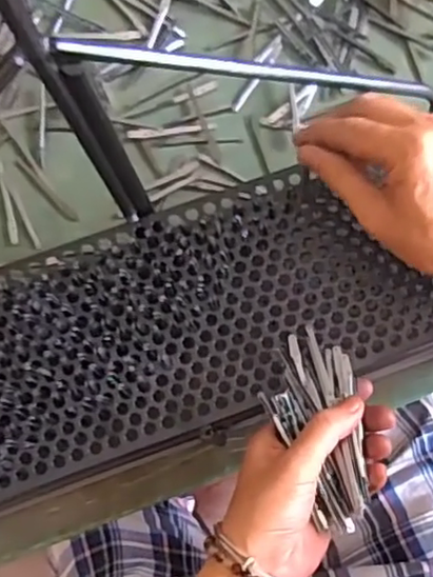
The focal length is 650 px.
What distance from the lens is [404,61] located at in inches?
21.41

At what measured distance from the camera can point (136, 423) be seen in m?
0.409

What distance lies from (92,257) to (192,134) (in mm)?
156

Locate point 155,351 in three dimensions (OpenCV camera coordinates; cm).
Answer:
(-3.8, 4.2, 42.1)

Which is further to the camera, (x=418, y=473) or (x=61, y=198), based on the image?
(x=61, y=198)

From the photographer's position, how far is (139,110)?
555 mm

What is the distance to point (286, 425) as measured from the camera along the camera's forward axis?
0.371 metres

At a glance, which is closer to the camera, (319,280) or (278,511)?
(278,511)

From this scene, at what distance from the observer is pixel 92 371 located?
419 mm

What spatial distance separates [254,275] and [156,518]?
26.3 centimetres

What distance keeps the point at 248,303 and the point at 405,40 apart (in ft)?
0.908

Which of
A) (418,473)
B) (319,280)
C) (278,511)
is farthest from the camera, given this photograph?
(418,473)

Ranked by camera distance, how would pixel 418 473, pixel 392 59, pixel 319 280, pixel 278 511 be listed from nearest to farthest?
pixel 278 511, pixel 319 280, pixel 418 473, pixel 392 59

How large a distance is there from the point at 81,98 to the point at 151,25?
262mm

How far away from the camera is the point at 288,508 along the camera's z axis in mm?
331

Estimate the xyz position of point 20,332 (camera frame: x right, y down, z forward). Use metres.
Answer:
(-0.120, 0.031, 0.432)

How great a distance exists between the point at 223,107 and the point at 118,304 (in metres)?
0.205

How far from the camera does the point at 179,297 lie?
429 millimetres

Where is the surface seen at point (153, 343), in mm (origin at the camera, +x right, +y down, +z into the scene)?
(-39, 37, 423)

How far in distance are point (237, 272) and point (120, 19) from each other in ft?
0.874

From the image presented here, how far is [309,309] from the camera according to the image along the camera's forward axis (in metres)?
0.416

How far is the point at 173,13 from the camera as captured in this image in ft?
1.902
